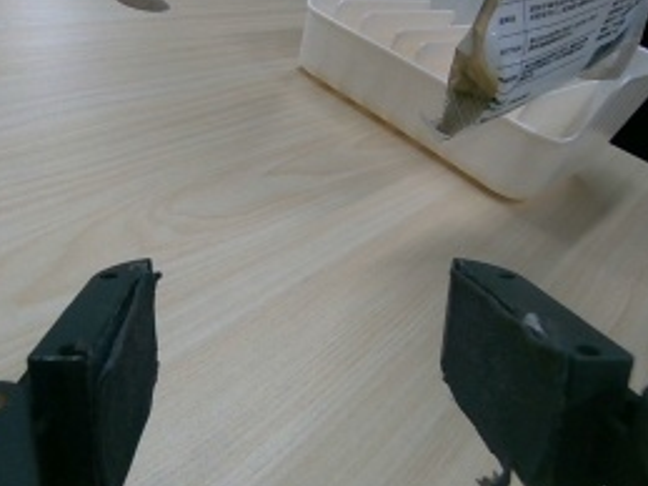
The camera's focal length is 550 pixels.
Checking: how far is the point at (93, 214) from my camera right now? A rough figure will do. 24 cm.
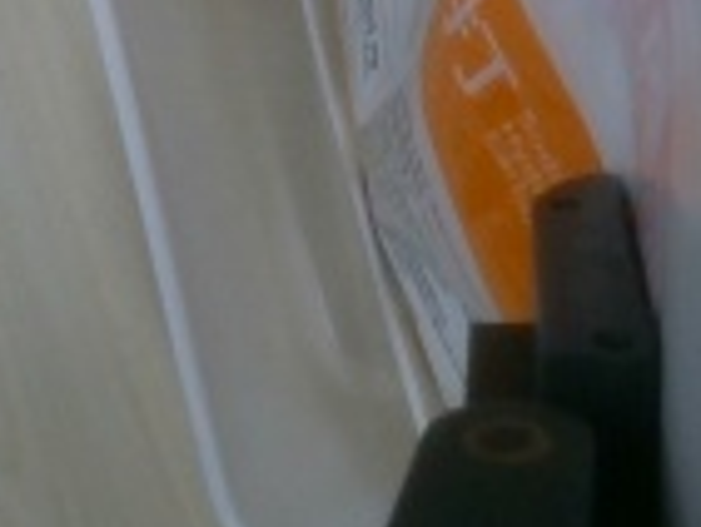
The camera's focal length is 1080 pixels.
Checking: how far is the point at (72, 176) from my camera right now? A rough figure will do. 28 cm.
